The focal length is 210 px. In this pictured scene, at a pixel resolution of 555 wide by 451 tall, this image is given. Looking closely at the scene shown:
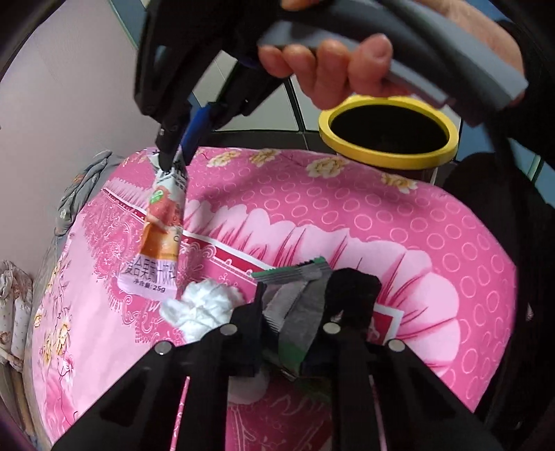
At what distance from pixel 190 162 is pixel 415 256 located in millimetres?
189

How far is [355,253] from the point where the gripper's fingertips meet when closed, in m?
0.059

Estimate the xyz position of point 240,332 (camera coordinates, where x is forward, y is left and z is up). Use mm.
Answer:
(78, 15, -38)

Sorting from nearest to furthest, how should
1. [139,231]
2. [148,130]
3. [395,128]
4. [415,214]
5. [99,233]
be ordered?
[415,214] < [139,231] < [99,233] < [395,128] < [148,130]

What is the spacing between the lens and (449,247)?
115 mm

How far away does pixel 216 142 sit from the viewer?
152.3cm

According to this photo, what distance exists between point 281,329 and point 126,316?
0.212 m

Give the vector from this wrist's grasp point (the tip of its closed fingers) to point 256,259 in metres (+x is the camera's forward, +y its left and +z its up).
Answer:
(0.036, 0.016, 0.016)

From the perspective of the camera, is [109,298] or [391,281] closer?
[391,281]

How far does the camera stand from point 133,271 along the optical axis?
0.369ft

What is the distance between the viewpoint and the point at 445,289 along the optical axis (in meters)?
0.099

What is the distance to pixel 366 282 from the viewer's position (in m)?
0.102

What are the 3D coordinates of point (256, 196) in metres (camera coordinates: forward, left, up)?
(0.214, 0.021, 0.040)

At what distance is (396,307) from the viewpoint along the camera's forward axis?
10.8 centimetres

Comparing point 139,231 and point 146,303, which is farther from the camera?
point 139,231

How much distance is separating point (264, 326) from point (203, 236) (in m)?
0.136

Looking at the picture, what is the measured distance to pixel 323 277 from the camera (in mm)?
109

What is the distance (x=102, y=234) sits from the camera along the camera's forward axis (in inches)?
12.71

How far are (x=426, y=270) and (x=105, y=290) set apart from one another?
0.372 metres

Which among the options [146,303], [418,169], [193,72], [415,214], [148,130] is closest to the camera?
[193,72]

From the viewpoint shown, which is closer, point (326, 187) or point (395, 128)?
point (326, 187)

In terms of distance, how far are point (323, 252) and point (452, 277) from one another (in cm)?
9.4

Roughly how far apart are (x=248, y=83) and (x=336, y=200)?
12.2 cm

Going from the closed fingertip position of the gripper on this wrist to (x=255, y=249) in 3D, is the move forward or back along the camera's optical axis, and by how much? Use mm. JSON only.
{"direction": "forward", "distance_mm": 43}

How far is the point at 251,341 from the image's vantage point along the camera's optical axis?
74 mm

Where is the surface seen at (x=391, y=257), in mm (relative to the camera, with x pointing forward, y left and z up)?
(129, -77, -15)

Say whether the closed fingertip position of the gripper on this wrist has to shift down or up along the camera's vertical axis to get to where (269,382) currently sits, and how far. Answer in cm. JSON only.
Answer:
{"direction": "down", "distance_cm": 5.0}
